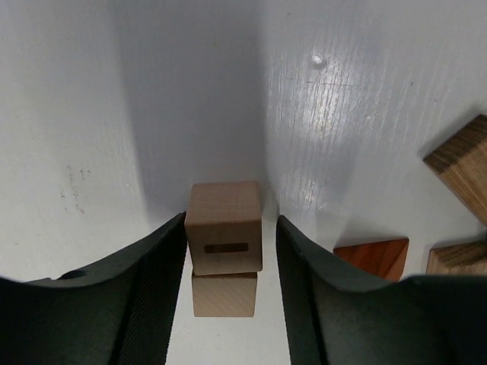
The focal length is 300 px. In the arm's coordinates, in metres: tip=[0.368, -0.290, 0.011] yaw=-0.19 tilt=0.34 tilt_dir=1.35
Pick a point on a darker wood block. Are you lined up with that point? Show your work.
Darker wood block: at (461, 163)
Where the gripper would land: (230, 219)
Error right in the image ≈ 0.096 m
Error up in the image ≈ 0.038 m
Image right, in the arm's axes = (cos(yaw), sin(yaw)) = (cos(-0.19), sin(-0.19)) = (0.982, -0.189)
Image up, in the arm's axes = (-sin(yaw), cos(yaw)) = (0.189, 0.982)
Move = error right × image right + error up × image up = 0.096 × (0.982, -0.189) + 0.038 × (0.189, 0.982) = (0.101, 0.019) m
Goal = tip + move = (0.368, -0.290) + (0.101, 0.019) = (0.469, -0.271) m
Distance to move = √(0.101² + 0.019²) = 0.103 m
Lined up (within 0.02 m)? 0.103 ≥ 0.02, so no
